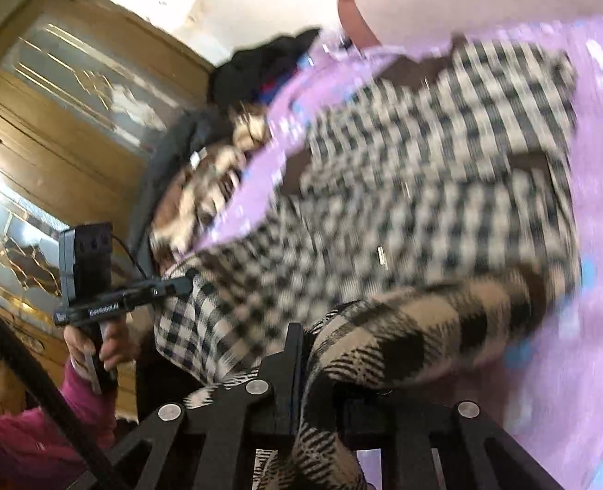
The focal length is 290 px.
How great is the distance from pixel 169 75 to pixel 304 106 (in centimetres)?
92.7

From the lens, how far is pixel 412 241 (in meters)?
0.241

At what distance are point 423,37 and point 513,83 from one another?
0.382 m

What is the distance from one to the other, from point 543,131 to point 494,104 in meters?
0.065

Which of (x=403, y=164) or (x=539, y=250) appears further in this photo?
(x=403, y=164)

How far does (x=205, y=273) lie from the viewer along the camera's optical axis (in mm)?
293

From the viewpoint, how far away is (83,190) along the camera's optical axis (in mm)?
954

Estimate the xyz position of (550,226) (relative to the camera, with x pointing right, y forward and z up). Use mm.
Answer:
(179, 146, 16)

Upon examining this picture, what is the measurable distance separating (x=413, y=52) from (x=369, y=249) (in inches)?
18.57

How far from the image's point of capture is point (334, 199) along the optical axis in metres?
0.364

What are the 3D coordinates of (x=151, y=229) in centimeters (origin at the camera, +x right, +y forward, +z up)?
(-39.1, 66.6, 4.2)

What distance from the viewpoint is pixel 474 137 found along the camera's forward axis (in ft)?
0.738

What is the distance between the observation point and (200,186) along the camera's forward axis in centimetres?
63.8

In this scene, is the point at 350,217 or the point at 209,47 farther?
the point at 209,47

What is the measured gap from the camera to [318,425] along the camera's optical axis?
65mm

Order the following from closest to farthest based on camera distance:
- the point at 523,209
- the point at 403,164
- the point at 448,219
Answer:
the point at 523,209 < the point at 448,219 < the point at 403,164

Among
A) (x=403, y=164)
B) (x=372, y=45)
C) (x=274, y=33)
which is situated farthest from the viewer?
(x=274, y=33)

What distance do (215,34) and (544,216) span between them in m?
1.504

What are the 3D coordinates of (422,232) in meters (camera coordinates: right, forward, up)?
(0.108, 0.239, 0.011)

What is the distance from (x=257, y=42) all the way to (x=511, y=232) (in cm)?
131.8

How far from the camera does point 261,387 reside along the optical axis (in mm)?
76

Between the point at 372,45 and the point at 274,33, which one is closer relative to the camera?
the point at 372,45

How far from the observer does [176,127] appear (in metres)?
0.674
